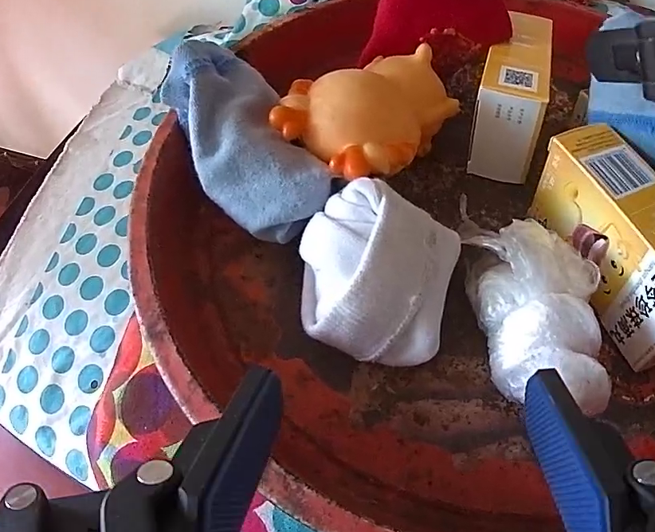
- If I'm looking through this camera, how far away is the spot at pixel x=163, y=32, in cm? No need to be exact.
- It's about 61 cm away.
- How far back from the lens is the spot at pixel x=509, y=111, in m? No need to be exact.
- About 0.19 m.
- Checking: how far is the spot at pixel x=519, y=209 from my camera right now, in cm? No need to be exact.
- Estimated at 21 cm.
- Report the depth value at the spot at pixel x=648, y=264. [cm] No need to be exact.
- Somewhere near 14 cm.
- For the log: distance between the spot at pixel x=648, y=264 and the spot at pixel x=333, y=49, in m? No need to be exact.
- About 0.22 m apart.
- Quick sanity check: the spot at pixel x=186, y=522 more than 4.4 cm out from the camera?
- yes
